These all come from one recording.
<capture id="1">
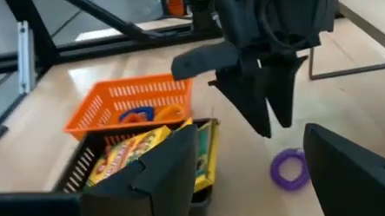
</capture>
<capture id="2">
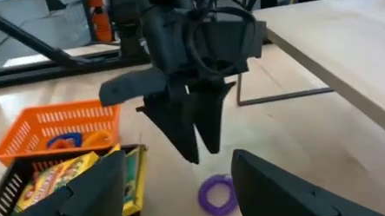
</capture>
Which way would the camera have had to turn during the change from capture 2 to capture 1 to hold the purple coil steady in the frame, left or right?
right

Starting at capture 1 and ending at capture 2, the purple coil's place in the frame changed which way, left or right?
left

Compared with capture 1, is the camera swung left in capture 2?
no

